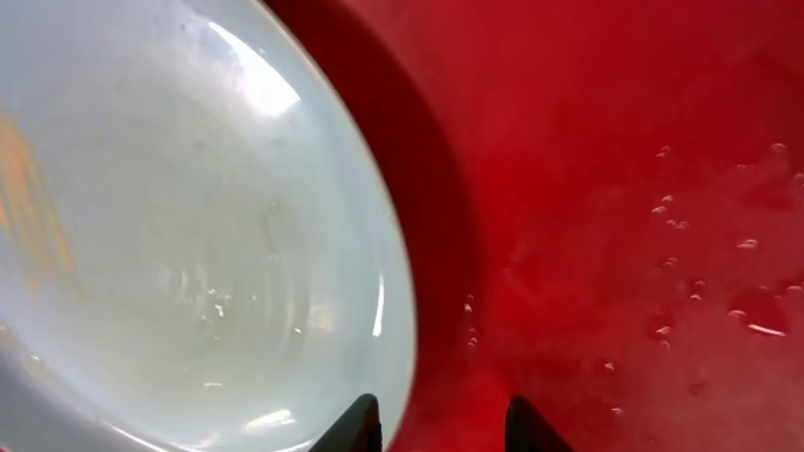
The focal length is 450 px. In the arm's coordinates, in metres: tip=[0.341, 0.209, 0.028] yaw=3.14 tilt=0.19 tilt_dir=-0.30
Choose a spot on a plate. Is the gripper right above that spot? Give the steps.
Plate: pixel (182, 239)
Going straight down, the gripper lands at: (464, 331)
Gap right in the picture ≈ -0.083 m
Gap up in the picture ≈ 0.021 m
Picture right, in the arm's axes = (cos(yaw), sin(yaw)) = (cos(3.14), sin(3.14)) = (-1.000, 0.002)
Picture up, in the arm's axes = (-sin(yaw), cos(yaw)) = (-0.002, -1.000)
Move = gap right × picture right + gap up × picture up = -0.083 × (-1.000, 0.002) + 0.021 × (-0.002, -1.000) = (0.083, -0.021) m
New position = tip + move = (0.341, 0.209) + (0.083, -0.021) = (0.424, 0.188) m
Length of the move = √(0.083² + (-0.021)²) = 0.086 m
Lined up (within 0.02 m)? 0.086 ≥ 0.02, so no
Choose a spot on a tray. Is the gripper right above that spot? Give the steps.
Tray: pixel (669, 209)
Going straight down, the gripper lands at: (464, 331)
Gap right in the picture ≈ 0.047 m
Gap up in the picture ≈ 0.037 m
Picture right, in the arm's axes = (cos(yaw), sin(yaw)) = (cos(3.14), sin(3.14)) = (-1.000, 0.002)
Picture up, in the arm's axes = (-sin(yaw), cos(yaw)) = (-0.002, -1.000)
Move = gap right × picture right + gap up × picture up = 0.047 × (-1.000, 0.002) + 0.037 × (-0.002, -1.000) = (-0.047, -0.037) m
New position = tip + move = (0.341, 0.209) + (-0.047, -0.037) = (0.294, 0.172) m
Length of the move = √((-0.047)² + (-0.037)²) = 0.060 m
Lined up (within 0.02 m)? 0.060 ≥ 0.02, so no
